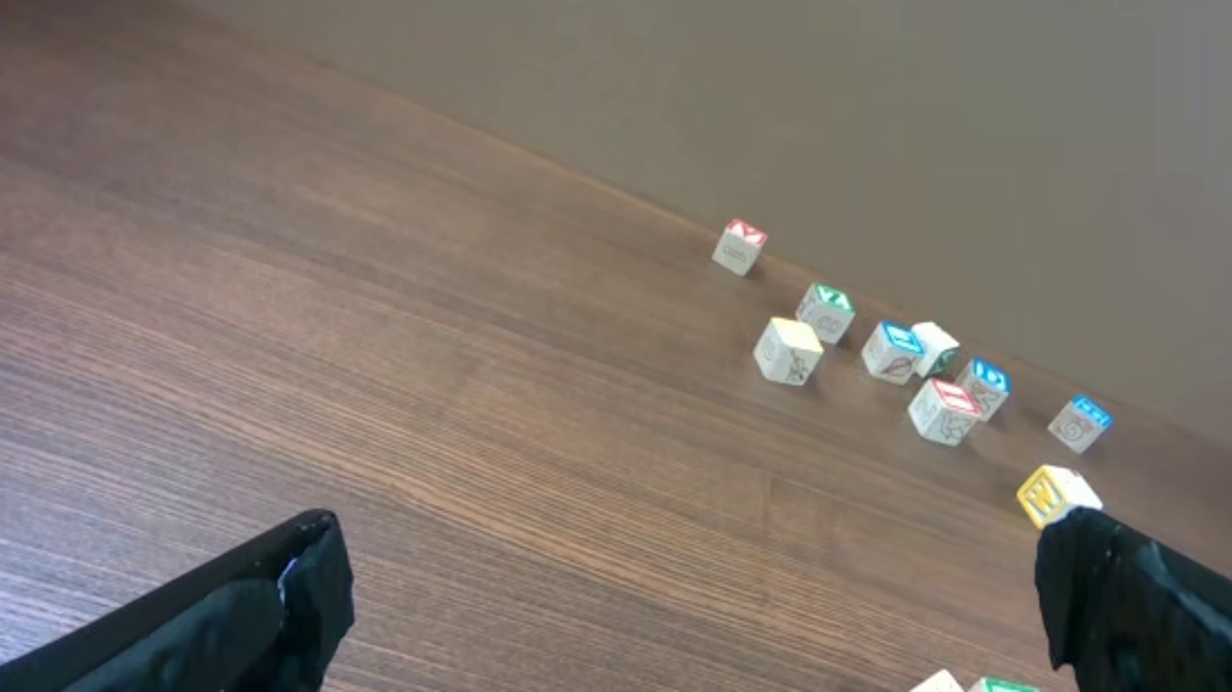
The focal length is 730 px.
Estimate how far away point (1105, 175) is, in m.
0.586
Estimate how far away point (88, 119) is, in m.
0.409
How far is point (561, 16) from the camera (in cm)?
57.1
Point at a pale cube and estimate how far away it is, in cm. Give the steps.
Position in the image: (787, 348)
Edge pixels: (770, 380), (803, 326)
Size in pixels = √((803 - 770)² + (380 - 326)²) = 63 px
True size ≈ 4.1 cm
Distance = focal length · true size / size in pixels = 730 · 4.1 / 63 = 47.5 cm
